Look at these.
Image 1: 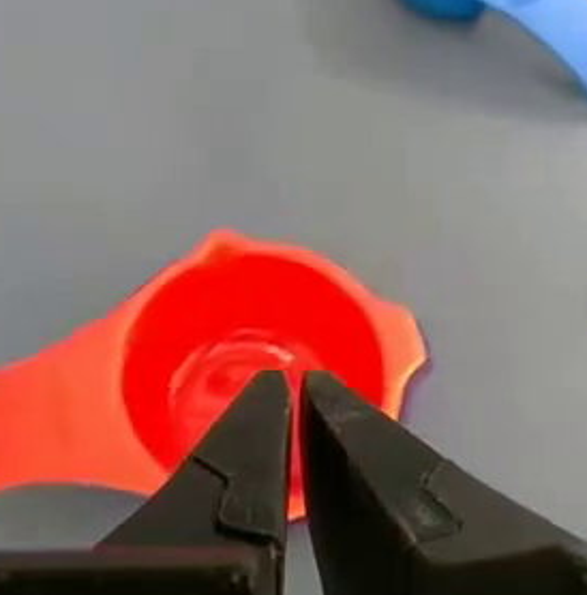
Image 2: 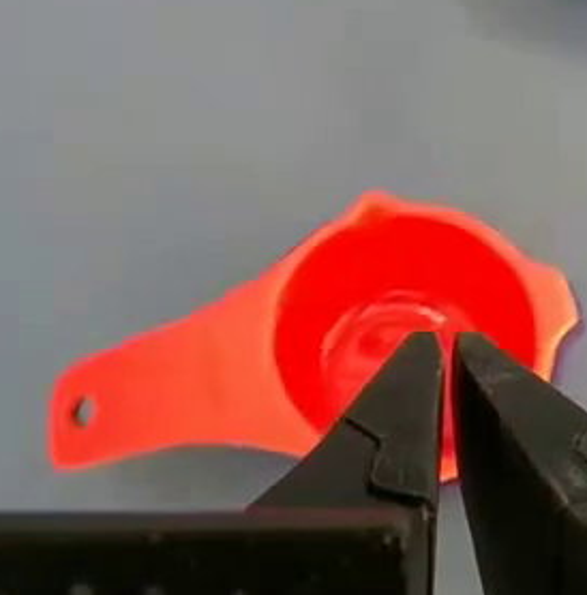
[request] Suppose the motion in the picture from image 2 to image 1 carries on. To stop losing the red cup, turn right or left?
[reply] left
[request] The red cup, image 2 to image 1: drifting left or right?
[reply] left
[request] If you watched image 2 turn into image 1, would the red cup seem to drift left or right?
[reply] left
